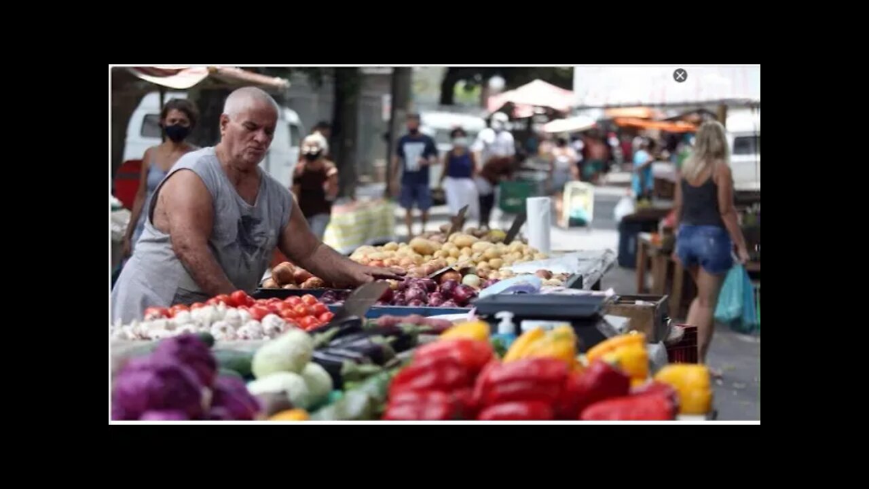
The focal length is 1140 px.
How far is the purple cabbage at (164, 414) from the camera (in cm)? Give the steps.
Opposite edges: (139, 417), (188, 417)
True size ≈ 14.1 cm
Apparent size = 188 − 139 = 49 px
Distance = focal length × true size / apparent size = 1140 × 14.1 / 49 = 328.0 cm
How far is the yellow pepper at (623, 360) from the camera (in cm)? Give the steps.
Opposite edges: (602, 358), (648, 358)
True size ≈ 14.7 cm
Apparent size = 648 − 602 = 46 px
Distance = focal length × true size / apparent size = 1140 × 14.7 / 46 = 364.3 cm
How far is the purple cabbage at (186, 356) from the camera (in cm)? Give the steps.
Opposite edges: (160, 340), (217, 371)
True size ≈ 19.3 cm
Apparent size = √((217 − 160)² + (371 − 340)²) = 65 px
Distance = focal length × true size / apparent size = 1140 × 19.3 / 65 = 338.5 cm
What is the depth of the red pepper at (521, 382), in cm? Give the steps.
Opposite edges: (475, 384), (567, 380)
True size ≈ 26.7 cm
Apparent size = √((567 − 475)² + (384 − 380)²) = 92 px
Distance = focal length × true size / apparent size = 1140 × 26.7 / 92 = 330.8 cm
